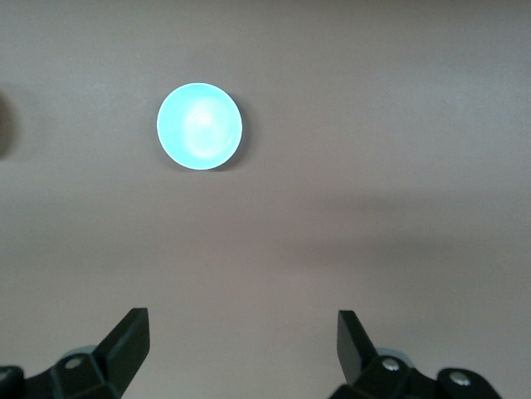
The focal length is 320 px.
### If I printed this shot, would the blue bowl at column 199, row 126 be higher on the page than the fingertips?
yes

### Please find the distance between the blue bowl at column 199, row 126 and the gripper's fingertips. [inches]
14.9

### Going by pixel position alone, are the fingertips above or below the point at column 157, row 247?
below

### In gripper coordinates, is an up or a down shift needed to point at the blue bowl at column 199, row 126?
up

